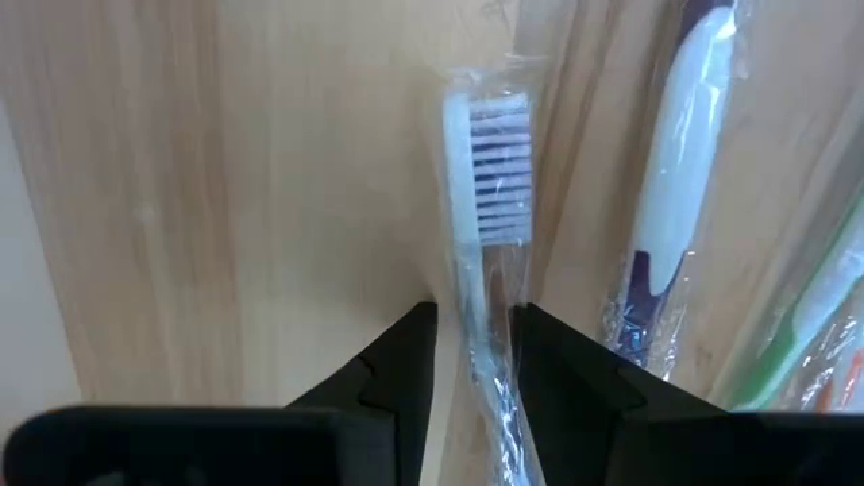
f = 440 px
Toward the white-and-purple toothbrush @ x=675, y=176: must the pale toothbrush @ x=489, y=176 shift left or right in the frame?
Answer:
Right
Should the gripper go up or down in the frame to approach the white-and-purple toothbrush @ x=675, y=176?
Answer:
Up
